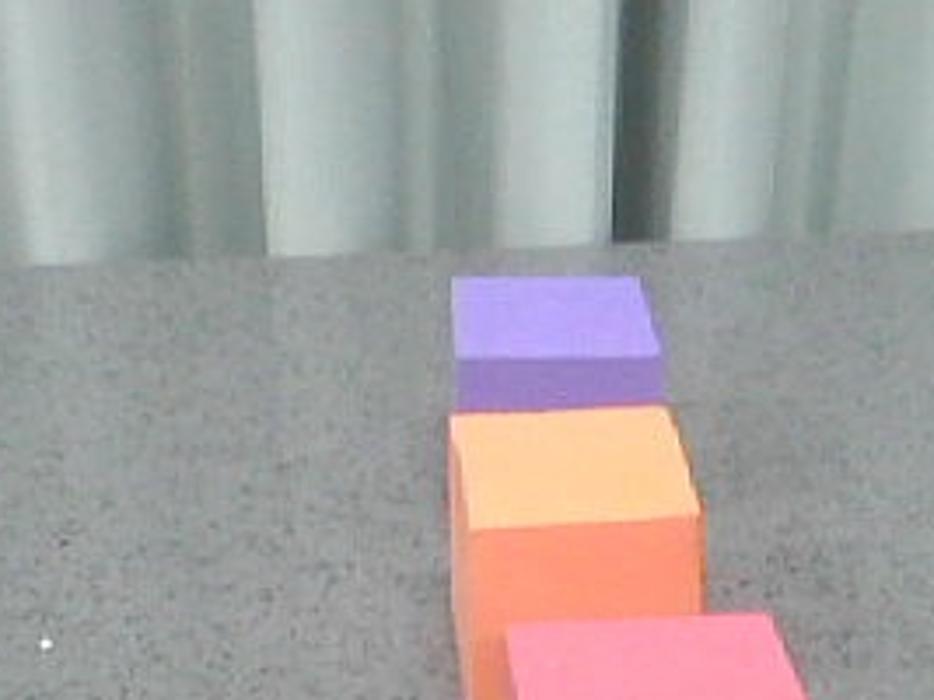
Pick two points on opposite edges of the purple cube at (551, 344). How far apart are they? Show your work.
True span ≈ 6.0 cm
Edges: (456, 344), (659, 344)
Apparent span = 659 - 456 = 203 px
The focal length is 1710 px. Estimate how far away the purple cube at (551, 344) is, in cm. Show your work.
Distance from the camera = focal length · true span / apparent span = 1710 · 6.0 / 203 = 50.5 cm
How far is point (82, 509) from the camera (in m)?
0.54
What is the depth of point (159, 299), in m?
0.68
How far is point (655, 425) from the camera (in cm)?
45.9
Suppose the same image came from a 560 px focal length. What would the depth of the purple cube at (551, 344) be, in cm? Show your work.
Distance from the camera = focal length · true span / apparent span = 560 · 6.0 / 203 = 16.6 cm
